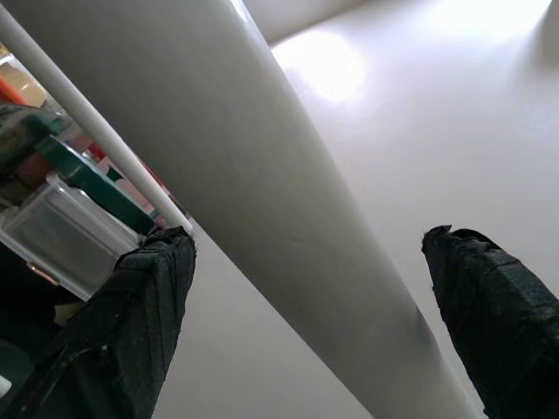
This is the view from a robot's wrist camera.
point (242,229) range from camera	3 inches.
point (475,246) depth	3 inches.
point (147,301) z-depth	3 inches.
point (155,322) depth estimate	3 inches.
